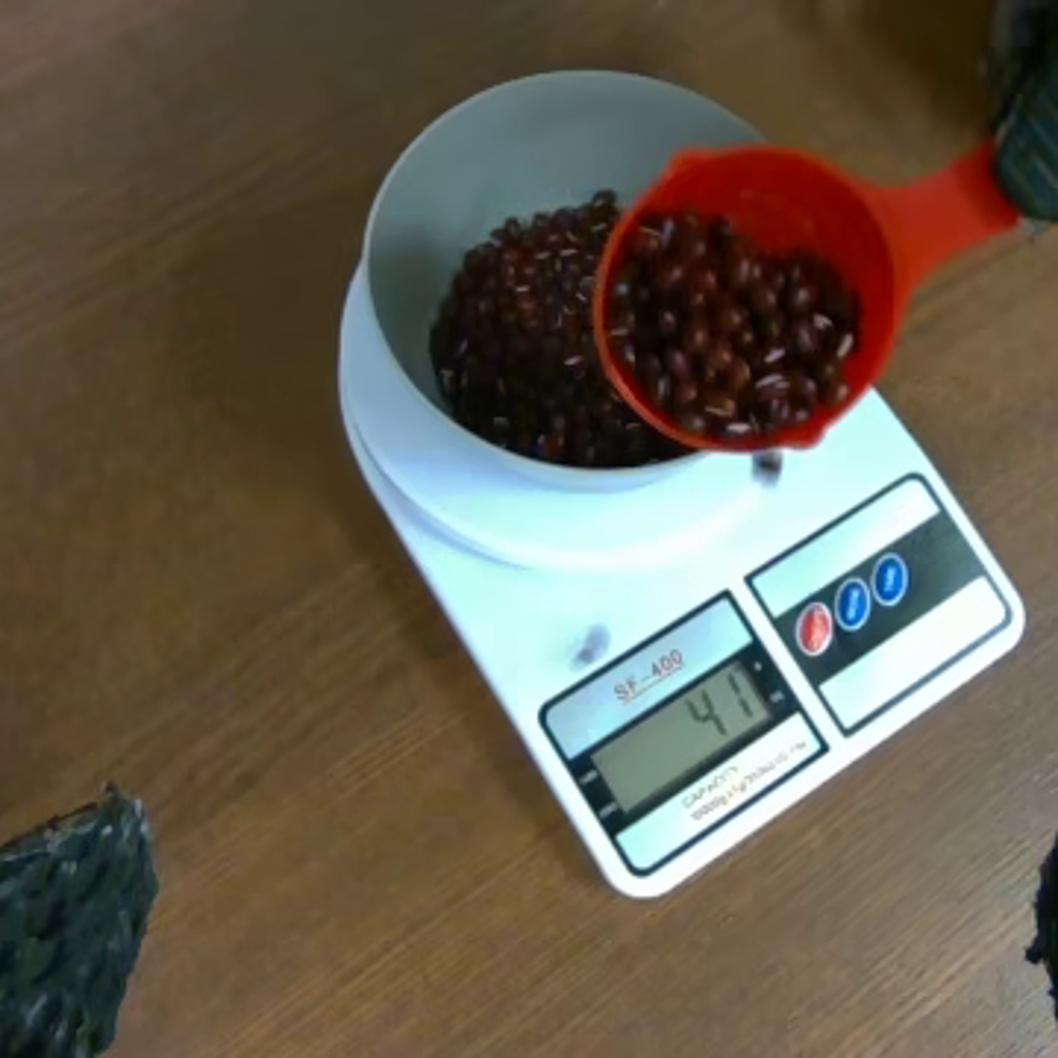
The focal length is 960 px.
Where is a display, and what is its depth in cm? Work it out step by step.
Position in the image: (706, 721)
Edge pixels: (606, 784), (754, 688)
Apparent size = √((754 - 606)² + (784 - 688)²) = 176 px
Actual size ≈ 5.1 cm
Distance from the camera = focal length × actual size / apparent size = 960 × 5.1 / 176 = 27.8 cm
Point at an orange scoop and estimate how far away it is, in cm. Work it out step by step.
Position in the image: (889, 233)
Edge pixels: (805, 153), (808, 444)
Apparent size = √((808 - 805)² + (444 - 153)²) = 291 px
Actual size ≈ 5.4 cm
Distance from the camera = focal length × actual size / apparent size = 960 × 5.4 / 291 = 17.8 cm
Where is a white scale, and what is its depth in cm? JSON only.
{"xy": [718, 621], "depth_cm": 28.4}
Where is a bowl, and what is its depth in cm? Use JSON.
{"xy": [568, 133], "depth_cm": 27.6}
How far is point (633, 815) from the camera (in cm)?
26.9
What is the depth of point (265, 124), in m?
0.355
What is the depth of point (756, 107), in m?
0.371
